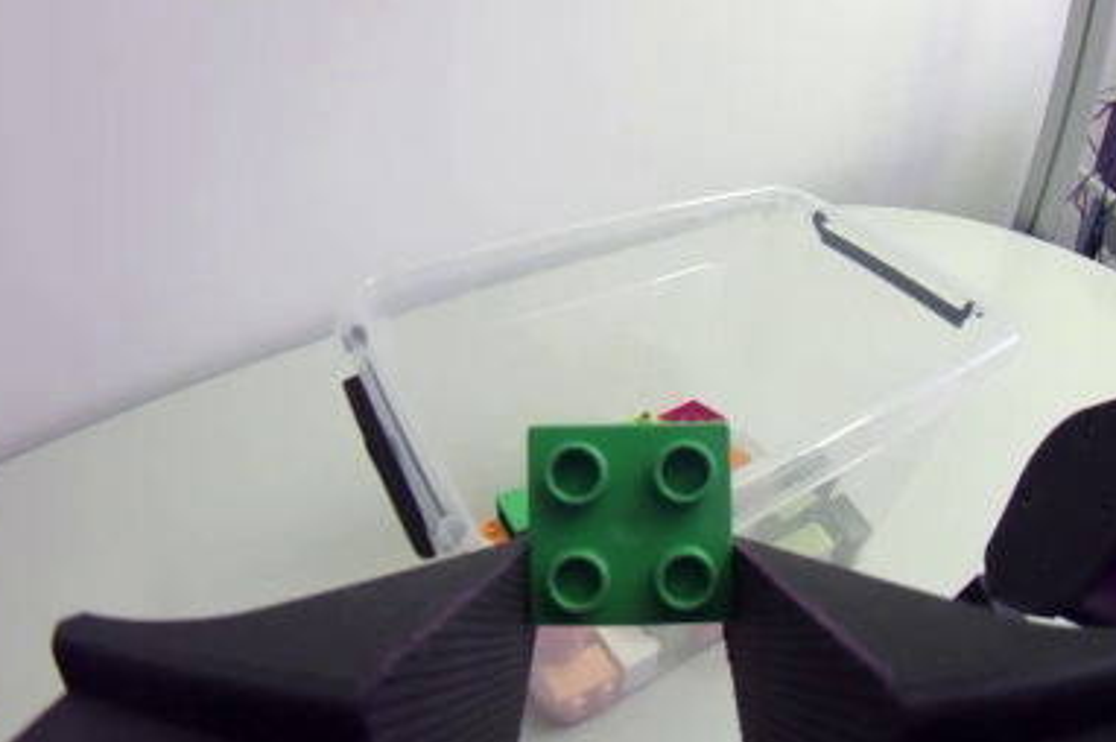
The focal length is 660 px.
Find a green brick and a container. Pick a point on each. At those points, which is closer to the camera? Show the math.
Green brick: at (635, 521), depth ≈ 9.7 cm
Container: at (860, 381), depth ≈ 38.7 cm
Depths: 9.7 < 38.7
Closer: green brick
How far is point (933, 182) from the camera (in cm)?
105.9
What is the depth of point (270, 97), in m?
0.420
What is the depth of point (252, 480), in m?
0.412
